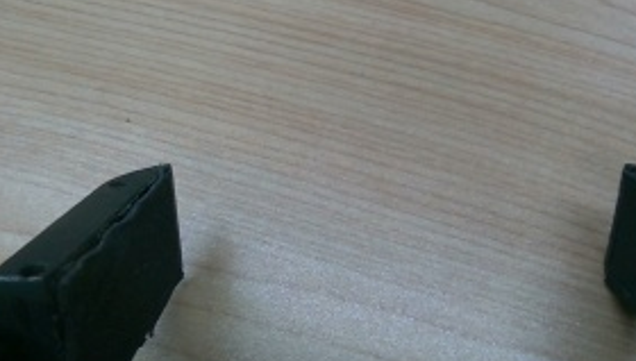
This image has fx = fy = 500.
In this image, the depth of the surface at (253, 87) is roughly 0.122 m.
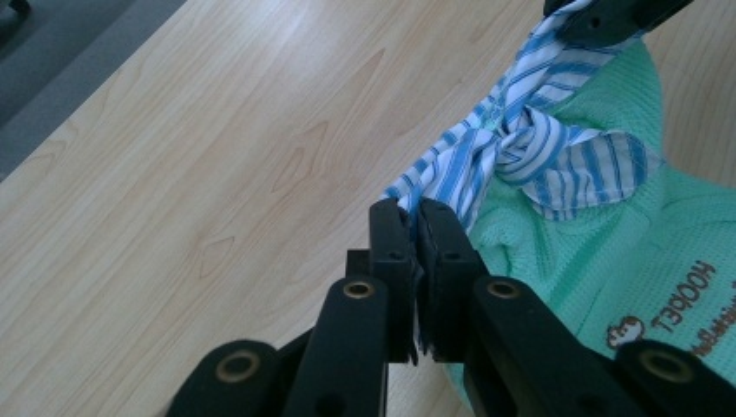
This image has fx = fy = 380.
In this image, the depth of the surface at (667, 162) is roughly 0.217 m.
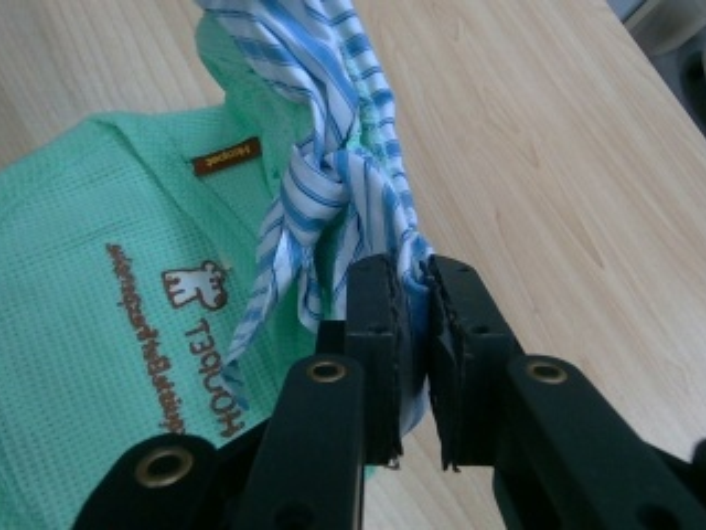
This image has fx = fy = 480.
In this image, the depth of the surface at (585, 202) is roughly 0.294 m.
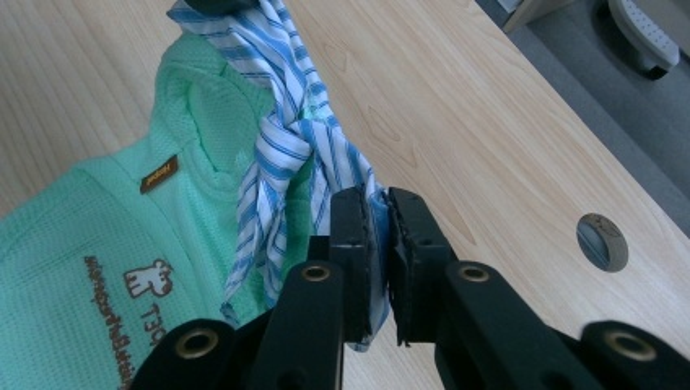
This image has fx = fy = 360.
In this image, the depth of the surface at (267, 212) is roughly 0.099 m.
